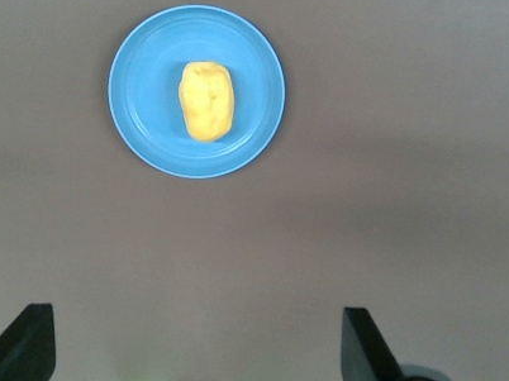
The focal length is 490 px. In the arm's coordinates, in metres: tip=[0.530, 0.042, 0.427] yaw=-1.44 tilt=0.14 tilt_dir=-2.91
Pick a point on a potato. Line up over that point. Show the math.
Potato: at (204, 90)
Going straight down, the gripper lands at: (216, 106)
Error right in the picture ≈ -0.013 m
Error up in the picture ≈ 0.017 m
Picture right, in the arm's axes = (cos(yaw), sin(yaw)) = (cos(-1.44), sin(-1.44)) = (0.130, -0.991)
Picture up, in the arm's axes = (-sin(yaw), cos(yaw)) = (0.991, 0.130)
Move = error right * picture right + error up * picture up = -0.013 * (0.130, -0.991) + 0.017 * (0.991, 0.130) = (0.015, 0.015) m
New position = tip + move = (0.530, 0.042) + (0.015, 0.015) = (0.545, 0.057) m
Length of the move = sqrt(0.015^2 + 0.015^2) = 0.021 m
Lined up before the move (within 0.02 m)? 0.021 >= 0.02, so no
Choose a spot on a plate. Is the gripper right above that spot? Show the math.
Plate: at (188, 33)
Going straight down, the gripper lands at: (216, 106)
Error right in the picture ≈ -0.031 m
Error up in the picture ≈ 0.076 m
Picture right, in the arm's axes = (cos(yaw), sin(yaw)) = (cos(-1.44), sin(-1.44)) = (0.130, -0.991)
Picture up, in the arm's axes = (-sin(yaw), cos(yaw)) = (0.991, 0.130)
Move = error right * picture right + error up * picture up = -0.031 * (0.130, -0.991) + 0.076 * (0.991, 0.130) = (0.071, 0.041) m
New position = tip + move = (0.530, 0.042) + (0.071, 0.041) = (0.601, 0.083) m
Length of the move = sqrt(0.071^2 + 0.041^2) = 0.082 m
Lined up (within 0.02 m)? 0.082 >= 0.02, so no
